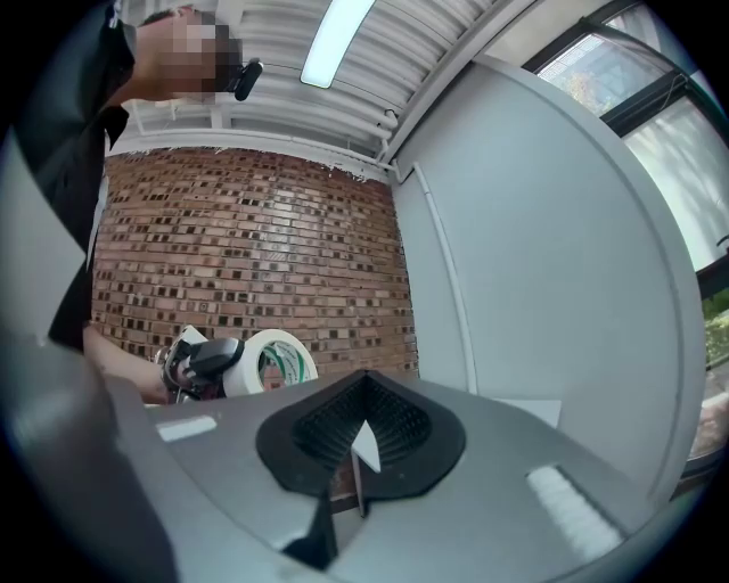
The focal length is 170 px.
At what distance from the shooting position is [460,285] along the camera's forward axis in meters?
0.85

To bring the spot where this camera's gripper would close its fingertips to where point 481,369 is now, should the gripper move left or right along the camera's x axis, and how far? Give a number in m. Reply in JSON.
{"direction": "right", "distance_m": 0.550}

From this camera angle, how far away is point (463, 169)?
821mm

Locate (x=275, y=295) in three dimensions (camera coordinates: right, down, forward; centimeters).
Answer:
(-47.8, 4.1, 82.4)

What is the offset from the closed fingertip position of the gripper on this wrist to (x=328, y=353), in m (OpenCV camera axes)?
(-0.200, 0.295, 0.754)

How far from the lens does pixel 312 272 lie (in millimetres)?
950

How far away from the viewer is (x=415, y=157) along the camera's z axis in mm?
1209

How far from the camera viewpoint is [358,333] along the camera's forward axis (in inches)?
38.03

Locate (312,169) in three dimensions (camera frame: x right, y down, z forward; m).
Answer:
(-0.439, -0.943, 1.177)

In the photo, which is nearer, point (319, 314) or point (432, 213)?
point (319, 314)

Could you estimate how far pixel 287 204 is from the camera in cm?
99.8

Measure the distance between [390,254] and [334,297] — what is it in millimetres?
544

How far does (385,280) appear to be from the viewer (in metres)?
1.16

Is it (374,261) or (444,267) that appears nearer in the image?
(444,267)

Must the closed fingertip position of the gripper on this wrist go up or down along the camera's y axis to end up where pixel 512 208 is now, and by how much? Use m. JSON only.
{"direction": "up", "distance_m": 0.406}

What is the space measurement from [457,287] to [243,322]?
1097 millimetres

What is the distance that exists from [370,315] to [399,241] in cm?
65.3

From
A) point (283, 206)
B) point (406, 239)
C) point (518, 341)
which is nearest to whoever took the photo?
point (518, 341)

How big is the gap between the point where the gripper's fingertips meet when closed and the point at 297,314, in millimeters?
828

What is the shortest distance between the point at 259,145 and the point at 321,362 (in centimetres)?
167.7

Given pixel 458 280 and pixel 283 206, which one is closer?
pixel 458 280

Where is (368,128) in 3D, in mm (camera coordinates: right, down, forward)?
(5, -1297, 1102)

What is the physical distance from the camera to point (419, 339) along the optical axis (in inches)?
43.15

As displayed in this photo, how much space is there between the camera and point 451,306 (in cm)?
89.3

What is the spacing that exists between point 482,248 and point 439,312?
16.93 inches

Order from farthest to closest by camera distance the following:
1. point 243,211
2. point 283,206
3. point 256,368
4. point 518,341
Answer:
1. point 283,206
2. point 243,211
3. point 518,341
4. point 256,368

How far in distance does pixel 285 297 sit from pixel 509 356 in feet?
3.60
